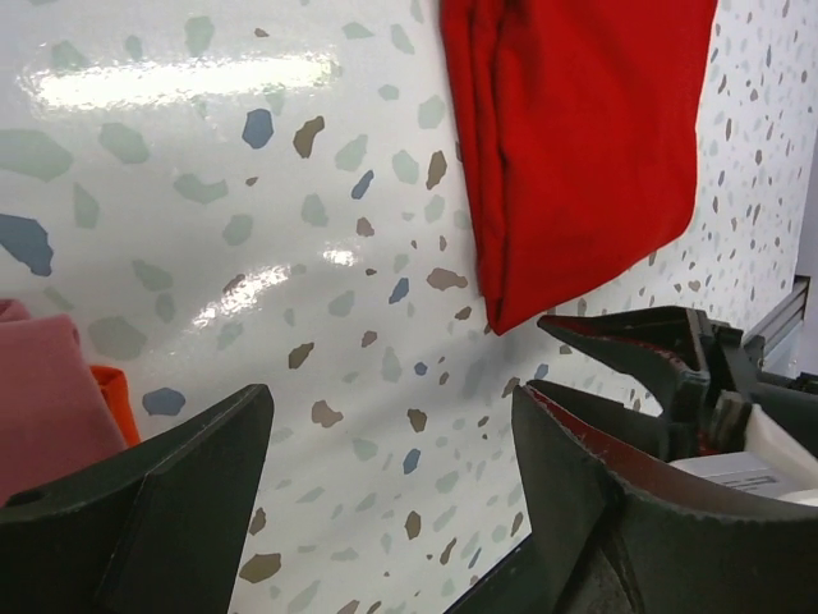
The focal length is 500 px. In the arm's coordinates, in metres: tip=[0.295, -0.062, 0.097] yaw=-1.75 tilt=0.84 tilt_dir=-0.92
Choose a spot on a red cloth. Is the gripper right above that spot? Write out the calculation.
Red cloth: at (578, 92)
Where the gripper would land: (270, 324)
Gap right in the picture ≈ 0.188 m
Gap up in the picture ≈ 0.112 m
Picture right, in the arm's axes = (cos(yaw), sin(yaw)) = (cos(-1.75), sin(-1.75)) = (-0.178, -0.984)
Picture up, in the arm's axes = (-sin(yaw), cos(yaw)) = (0.984, -0.178)
Move = gap right · picture right + gap up · picture up = 0.188 · (-0.178, -0.984) + 0.112 · (0.984, -0.178) = (0.077, -0.205) m
New position = tip + move = (0.295, -0.062) + (0.077, -0.205) = (0.372, -0.267) m
Length of the move = √(0.077² + (-0.205)²) = 0.219 m
Lined up (within 0.02 m)? 0.219 ≥ 0.02, so no
